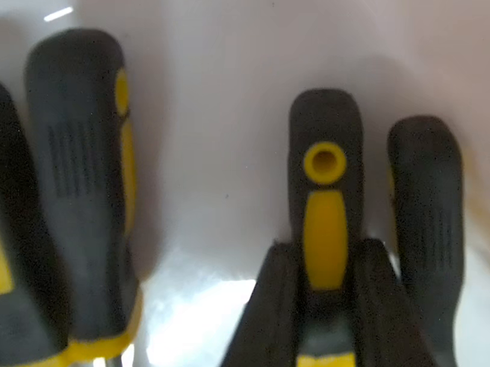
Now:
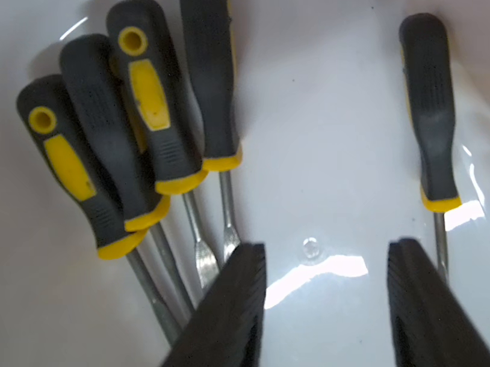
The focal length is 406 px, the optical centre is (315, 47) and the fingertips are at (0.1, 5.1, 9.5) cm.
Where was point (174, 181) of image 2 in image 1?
out of view
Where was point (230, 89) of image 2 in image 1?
[120, 226]
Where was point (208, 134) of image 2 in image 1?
[77, 303]
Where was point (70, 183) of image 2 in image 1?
out of view
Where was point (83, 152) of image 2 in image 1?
out of view
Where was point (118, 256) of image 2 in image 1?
out of view
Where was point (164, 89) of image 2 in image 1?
out of view
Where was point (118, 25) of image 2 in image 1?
out of view
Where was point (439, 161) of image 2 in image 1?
[438, 334]
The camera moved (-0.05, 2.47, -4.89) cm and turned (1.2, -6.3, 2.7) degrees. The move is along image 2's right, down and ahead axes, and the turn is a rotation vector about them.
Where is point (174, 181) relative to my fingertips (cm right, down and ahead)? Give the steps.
Same point in image 1: out of view, so can't triangulate
Estimated depth: about 13.4 cm
Right of the camera: about -4.7 cm
Down from the camera: about 4.1 cm
Offset = (right, down, depth) - fingertips = (-4.7, 4.1, 13.4) - (0.1, 5.1, 9.5) = (-4.8, -1.0, 3.9) cm
Between the fingers? no
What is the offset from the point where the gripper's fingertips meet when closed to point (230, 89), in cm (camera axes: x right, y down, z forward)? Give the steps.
Same point in image 1: (120, 226)
Lens distortion: small
Corrected for the turn = (120, 226) rotated by (-1.2, 6.3, -2.7) degrees = (179, 236)
Disparity in y = 236 - 89 = 147 px
Pixels from centre = 236 - 47 = 189 px
Depth = (focal length * move down - pixels from centre * move ahead) / disparity = (406 * 2.47 - 189 * (-4.89)) / 147 = (1002.82 - (-924.21)) / 147 = 1927.03 / 147 = 13.1 cm
Right of the camera = (x - centre x) * depth / focal length = (230 - 315) * 13.1 / 406 = -2.7 cm
Down from the camera = (y - centre y) * depth / focal length = (89 - 47) * 13.1 / 406 = 1.4 cm
Offset = (right, down, depth) - fingertips = (-2.7, 1.4, 13.1) - (0.1, 5.1, 9.5) = (-2.8, -3.7, 3.6) cm
Between the fingers? no
